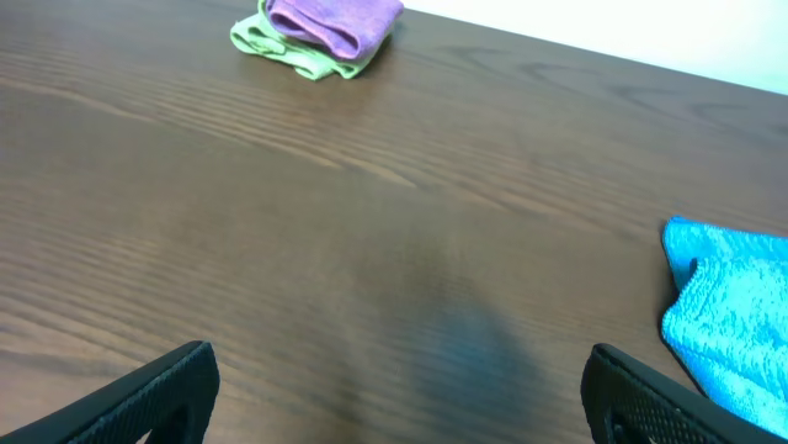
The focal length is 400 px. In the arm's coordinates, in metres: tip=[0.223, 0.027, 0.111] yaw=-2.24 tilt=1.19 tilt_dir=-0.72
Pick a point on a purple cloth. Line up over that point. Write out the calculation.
Purple cloth: pixel (346, 25)
Where the gripper would land: below the picture
Error right in the picture ≈ -0.039 m
Error up in the picture ≈ 0.348 m
Picture right, in the arm's axes = (cos(yaw), sin(yaw)) = (cos(-2.24), sin(-2.24)) = (-0.620, -0.784)
Picture up, in the arm's axes = (-sin(yaw), cos(yaw)) = (0.784, -0.620)
Move = error right · picture right + error up · picture up = -0.039 · (-0.620, -0.784) + 0.348 · (0.784, -0.620) = (0.297, -0.185) m
Target = tip + move = (0.223, 0.027) + (0.297, -0.185) = (0.520, -0.158) m
Distance to move = √(0.297² + (-0.185)²) = 0.350 m
Already lined up (within 0.02 m)? 0.350 ≥ 0.02, so no
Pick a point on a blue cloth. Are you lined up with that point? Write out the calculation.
Blue cloth: pixel (727, 318)
Where the gripper would land: below the picture
Error right in the picture ≈ 0.226 m
Error up in the picture ≈ 0.085 m
Picture right, in the arm's axes = (cos(yaw), sin(yaw)) = (cos(-2.24), sin(-2.24)) = (-0.620, -0.784)
Picture up, in the arm's axes = (-sin(yaw), cos(yaw)) = (0.784, -0.620)
Move = error right · picture right + error up · picture up = 0.226 · (-0.620, -0.784) + 0.085 · (0.784, -0.620) = (-0.073, -0.230) m
Target = tip + move = (0.223, 0.027) + (-0.073, -0.230) = (0.150, -0.203) m
Distance to move = √((-0.073)² + (-0.230)²) = 0.241 m
Lined up (within 0.02 m)? 0.241 ≥ 0.02, so no
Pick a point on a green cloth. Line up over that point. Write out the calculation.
Green cloth: pixel (259, 41)
Where the gripper would land: below the picture
Error right in the picture ≈ -0.126 m
Error up in the picture ≈ 0.357 m
Picture right, in the arm's axes = (cos(yaw), sin(yaw)) = (cos(-2.24), sin(-2.24)) = (-0.620, -0.784)
Picture up, in the arm's axes = (-sin(yaw), cos(yaw)) = (0.784, -0.620)
Move = error right · picture right + error up · picture up = -0.126 · (-0.620, -0.784) + 0.357 · (0.784, -0.620) = (0.358, -0.123) m
Target = tip + move = (0.223, 0.027) + (0.358, -0.123) = (0.581, -0.096) m
Distance to move = √(0.358² + (-0.123)²) = 0.379 m
Already lined up (within 0.02 m)? 0.379 ≥ 0.02, so no
